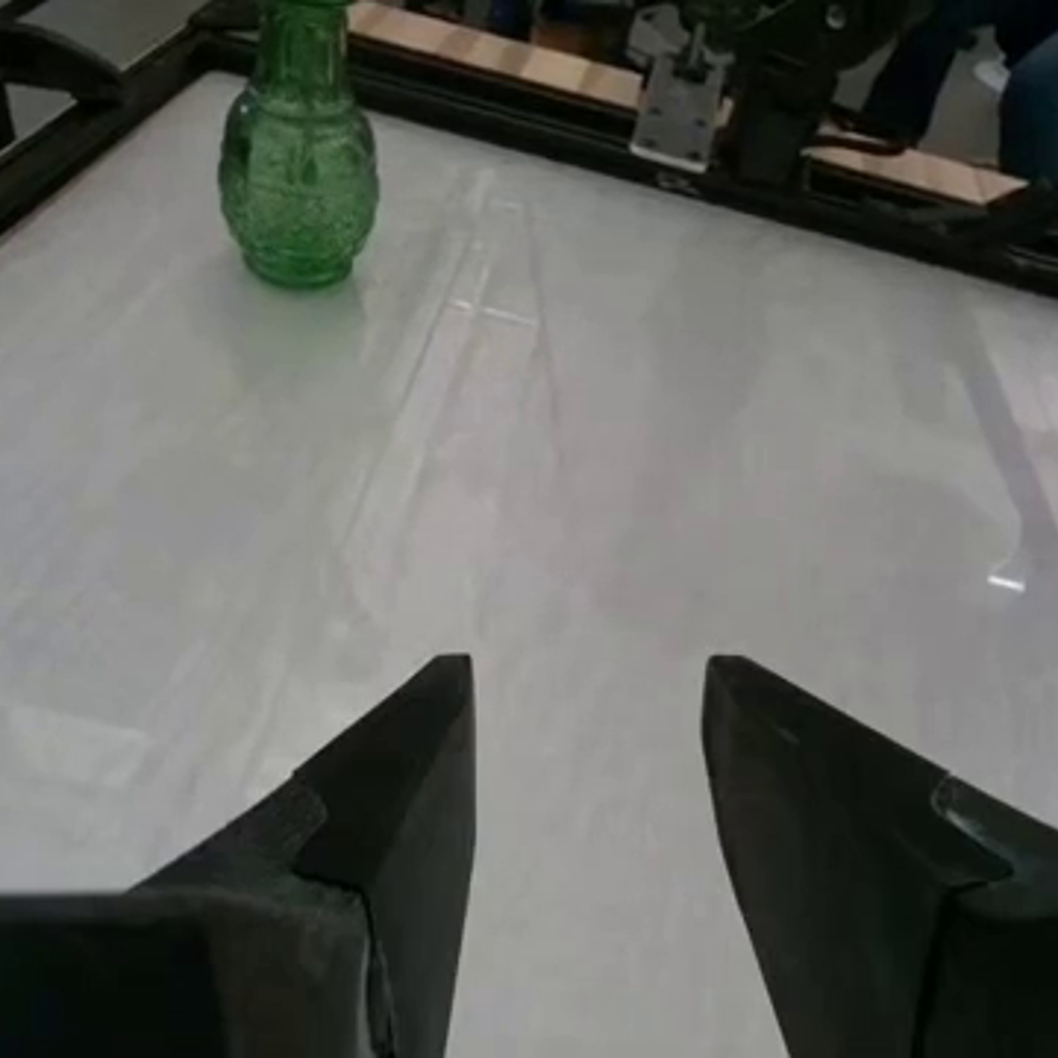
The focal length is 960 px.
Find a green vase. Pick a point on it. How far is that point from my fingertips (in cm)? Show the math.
Where the fingertips would meet: at (591, 705), depth ~ 11.0 cm
Green vase: at (301, 145), depth ~ 41.5 cm
Ahead = object depth - fingertip depth = 41.5 - 11.0 = 30.5 cm
Right of the fingertips ~ -9.8 cm
Down from the fingertips ~ -19.1 cm
Distance = sqrt(ahead**2 + right**2 + down**2) = sqrt(30.5**2 + (-9.8)**2 + (-19.1)**2) = 37.3 cm
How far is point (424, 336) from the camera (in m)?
0.46
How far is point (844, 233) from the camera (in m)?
0.60
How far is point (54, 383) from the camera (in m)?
0.39
